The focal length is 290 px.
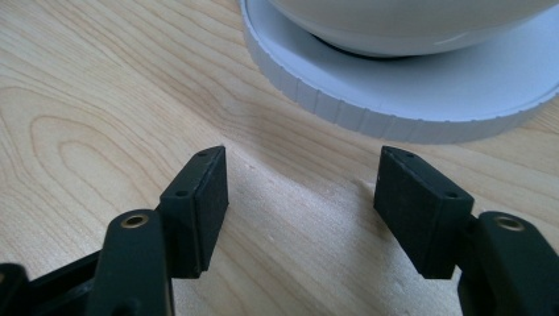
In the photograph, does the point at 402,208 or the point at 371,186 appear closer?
the point at 402,208

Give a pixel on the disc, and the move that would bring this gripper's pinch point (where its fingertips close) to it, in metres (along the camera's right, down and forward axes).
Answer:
(369, 112), offset (0.026, -0.024, -0.001)

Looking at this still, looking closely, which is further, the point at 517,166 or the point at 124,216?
the point at 517,166

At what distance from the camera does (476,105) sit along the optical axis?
0.11 metres

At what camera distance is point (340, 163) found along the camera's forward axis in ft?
0.38

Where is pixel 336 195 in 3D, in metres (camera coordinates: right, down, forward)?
(0.022, 0.014, 0.108)

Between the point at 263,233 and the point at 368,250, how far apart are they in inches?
1.45

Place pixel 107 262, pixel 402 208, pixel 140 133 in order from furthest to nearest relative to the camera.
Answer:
1. pixel 140 133
2. pixel 402 208
3. pixel 107 262

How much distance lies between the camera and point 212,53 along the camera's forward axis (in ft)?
0.48

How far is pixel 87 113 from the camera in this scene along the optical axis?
0.13 m

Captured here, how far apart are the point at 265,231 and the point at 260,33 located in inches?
3.57

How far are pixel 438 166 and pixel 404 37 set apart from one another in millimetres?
54

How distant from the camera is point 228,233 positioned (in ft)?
0.33

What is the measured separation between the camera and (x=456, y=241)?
67mm

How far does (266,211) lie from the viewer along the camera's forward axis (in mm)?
105

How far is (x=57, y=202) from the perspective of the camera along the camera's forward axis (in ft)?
0.35

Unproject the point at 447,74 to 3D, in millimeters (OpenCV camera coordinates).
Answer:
(71, -35, 121)

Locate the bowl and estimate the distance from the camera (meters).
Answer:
(396, 20), 0.081 meters
